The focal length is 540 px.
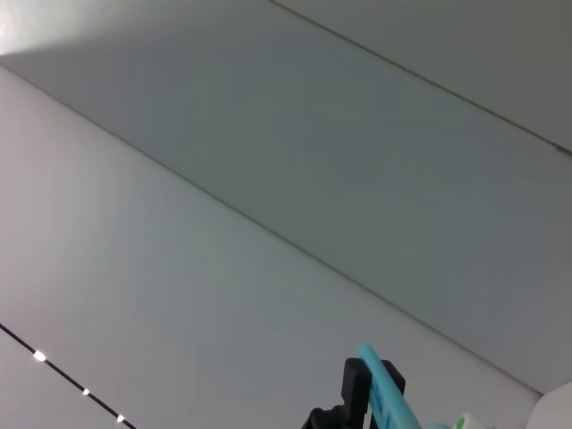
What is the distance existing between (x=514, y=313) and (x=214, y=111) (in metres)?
0.463

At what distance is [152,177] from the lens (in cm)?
93.5

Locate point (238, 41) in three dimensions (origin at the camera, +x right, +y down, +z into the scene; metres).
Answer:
(-0.060, -0.194, 0.605)

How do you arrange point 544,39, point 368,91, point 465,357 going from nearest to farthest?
point 544,39
point 368,91
point 465,357

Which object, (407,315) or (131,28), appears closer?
(131,28)

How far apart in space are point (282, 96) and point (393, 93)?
14.7cm

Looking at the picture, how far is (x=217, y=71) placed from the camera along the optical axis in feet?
2.178

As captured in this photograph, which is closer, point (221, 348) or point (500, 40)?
point (500, 40)

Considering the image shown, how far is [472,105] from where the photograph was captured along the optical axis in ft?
1.611

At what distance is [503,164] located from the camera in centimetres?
51.7

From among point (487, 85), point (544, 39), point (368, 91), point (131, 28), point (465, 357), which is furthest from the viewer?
point (465, 357)

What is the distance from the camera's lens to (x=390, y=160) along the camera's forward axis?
0.601 m

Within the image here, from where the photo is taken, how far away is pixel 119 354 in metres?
0.803

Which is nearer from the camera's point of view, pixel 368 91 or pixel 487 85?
pixel 487 85

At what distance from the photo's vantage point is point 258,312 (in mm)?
827

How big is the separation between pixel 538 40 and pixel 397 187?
242 millimetres

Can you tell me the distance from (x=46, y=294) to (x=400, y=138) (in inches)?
23.73

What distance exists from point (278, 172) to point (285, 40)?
0.218m

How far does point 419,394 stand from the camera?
0.778 meters

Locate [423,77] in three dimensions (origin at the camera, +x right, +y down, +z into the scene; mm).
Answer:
(120, -127, 500)

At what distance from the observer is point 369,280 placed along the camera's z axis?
813mm

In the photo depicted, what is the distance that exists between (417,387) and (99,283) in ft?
1.662

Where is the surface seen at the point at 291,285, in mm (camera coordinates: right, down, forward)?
(0, 109, 845)
